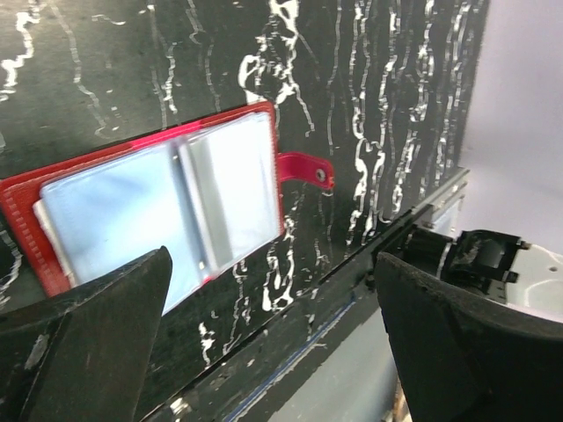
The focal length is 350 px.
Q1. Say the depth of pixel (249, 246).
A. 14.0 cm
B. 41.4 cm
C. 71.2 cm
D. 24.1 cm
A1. D.

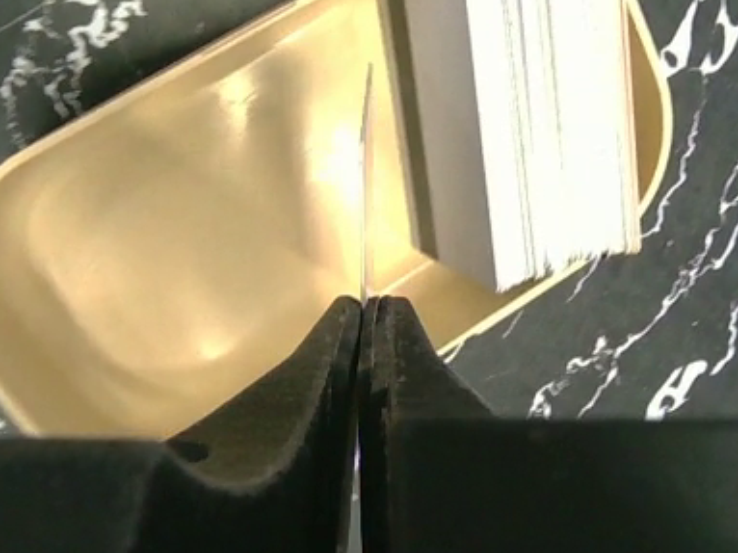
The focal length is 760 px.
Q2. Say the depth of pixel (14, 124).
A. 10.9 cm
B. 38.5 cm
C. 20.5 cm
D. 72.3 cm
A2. C.

